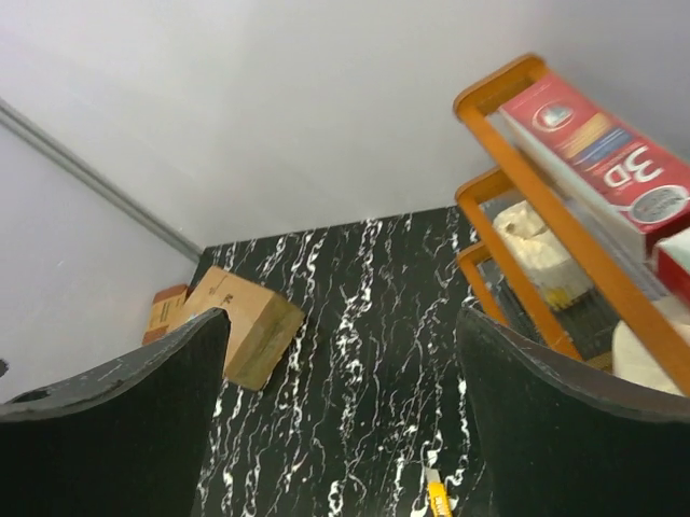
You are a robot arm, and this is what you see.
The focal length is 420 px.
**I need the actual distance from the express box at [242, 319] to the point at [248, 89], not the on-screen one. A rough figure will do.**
389 mm

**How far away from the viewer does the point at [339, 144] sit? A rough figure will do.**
726 mm

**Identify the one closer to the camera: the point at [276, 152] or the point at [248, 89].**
The point at [248, 89]

